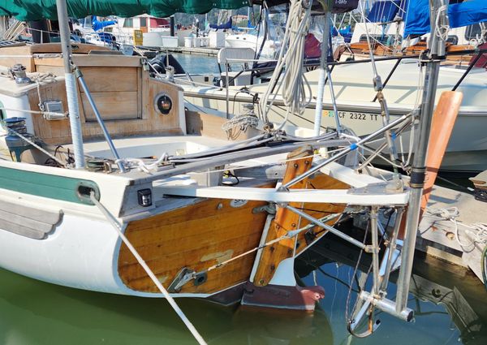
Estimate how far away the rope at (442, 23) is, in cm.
287.3
